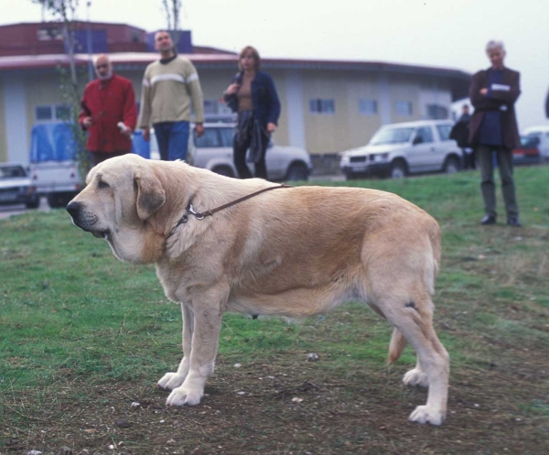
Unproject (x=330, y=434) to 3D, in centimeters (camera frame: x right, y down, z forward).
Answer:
(30, 109, 376)

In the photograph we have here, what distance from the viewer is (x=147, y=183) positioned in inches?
159

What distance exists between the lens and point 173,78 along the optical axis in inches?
363

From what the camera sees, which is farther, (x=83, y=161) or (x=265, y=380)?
(x=83, y=161)

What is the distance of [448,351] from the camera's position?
5.23 metres

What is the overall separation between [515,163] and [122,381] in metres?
35.5

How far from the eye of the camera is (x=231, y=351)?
16.6 ft

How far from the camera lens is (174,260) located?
4078 millimetres

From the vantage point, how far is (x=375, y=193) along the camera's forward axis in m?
4.30

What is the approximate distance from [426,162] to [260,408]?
21918mm

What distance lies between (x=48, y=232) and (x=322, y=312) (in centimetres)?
711

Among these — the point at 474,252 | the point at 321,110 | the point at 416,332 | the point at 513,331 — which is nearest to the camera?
the point at 416,332

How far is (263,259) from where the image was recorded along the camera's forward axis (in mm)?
4199

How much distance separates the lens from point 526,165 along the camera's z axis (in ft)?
119

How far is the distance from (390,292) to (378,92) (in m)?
34.7

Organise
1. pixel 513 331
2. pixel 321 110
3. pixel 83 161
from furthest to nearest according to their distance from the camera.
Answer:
pixel 321 110, pixel 83 161, pixel 513 331

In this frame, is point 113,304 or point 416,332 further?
point 113,304

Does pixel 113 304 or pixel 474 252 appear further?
pixel 474 252

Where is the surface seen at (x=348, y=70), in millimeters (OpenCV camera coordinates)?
(3704, -7914, 35844)

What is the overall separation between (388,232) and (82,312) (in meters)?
2.90

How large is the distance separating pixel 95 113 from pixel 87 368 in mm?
5647

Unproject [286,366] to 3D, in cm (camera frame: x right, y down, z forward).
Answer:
(8, 94, 480)

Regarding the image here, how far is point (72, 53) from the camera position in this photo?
65.2 ft
